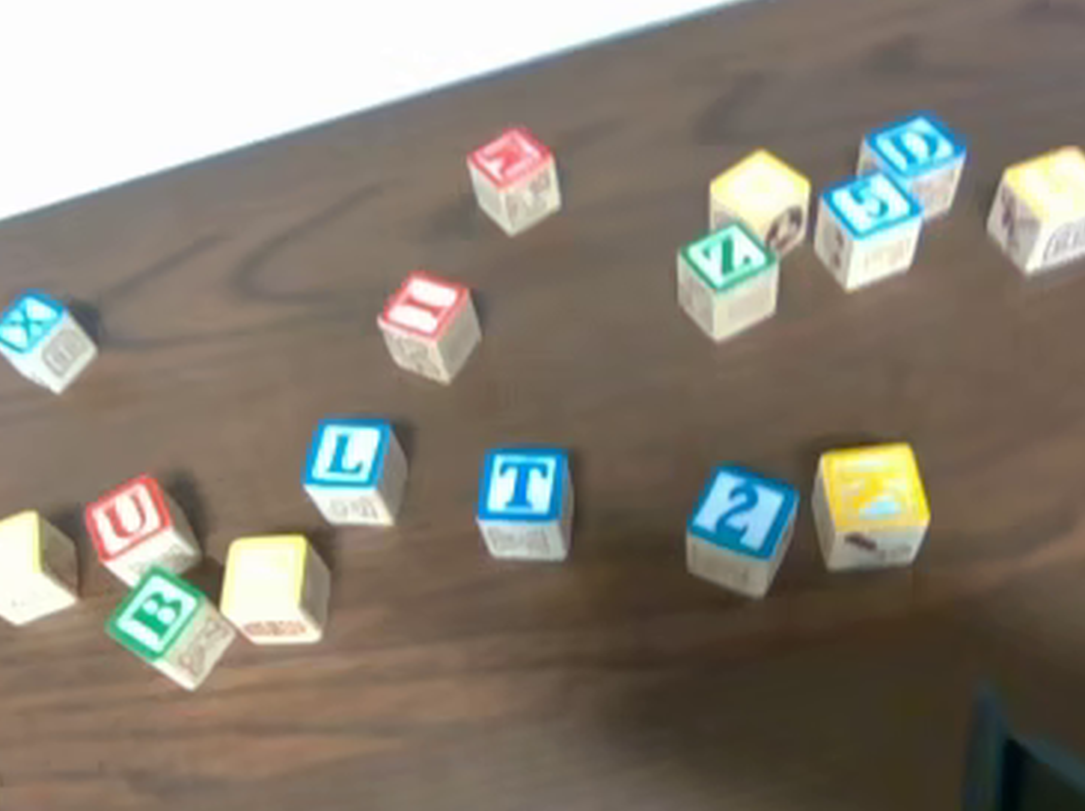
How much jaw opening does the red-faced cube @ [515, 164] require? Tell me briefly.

The estimated width of the red-faced cube @ [515, 164] is 3.8 cm.

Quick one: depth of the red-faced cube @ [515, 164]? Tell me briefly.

Measured from the camera, the red-faced cube @ [515, 164] is 43.7 cm away.

